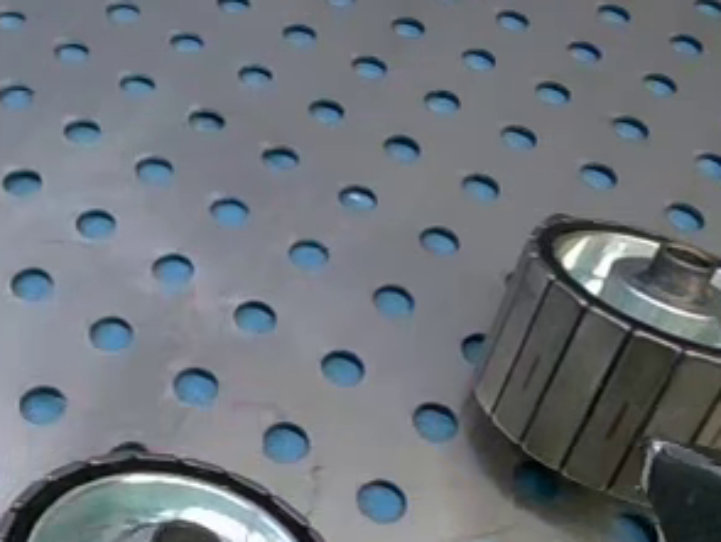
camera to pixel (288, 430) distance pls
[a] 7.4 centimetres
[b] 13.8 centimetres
b
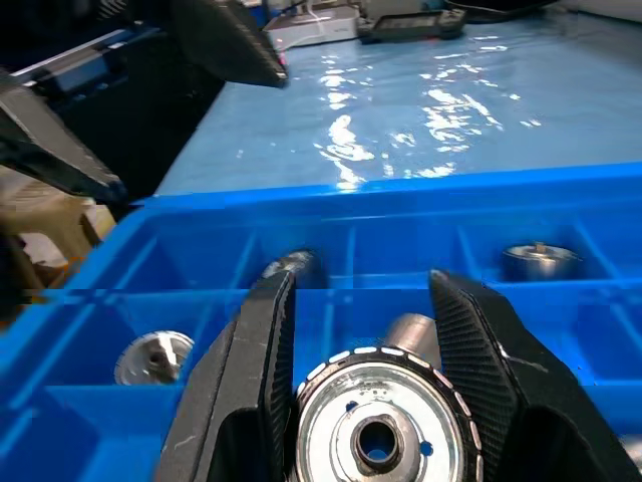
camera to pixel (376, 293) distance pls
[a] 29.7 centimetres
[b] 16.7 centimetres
b
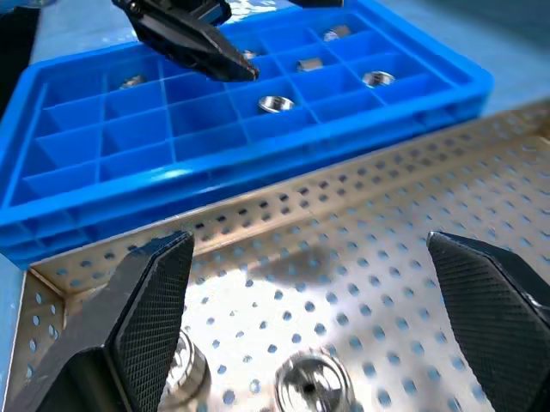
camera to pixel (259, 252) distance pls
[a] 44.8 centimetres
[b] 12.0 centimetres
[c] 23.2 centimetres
c
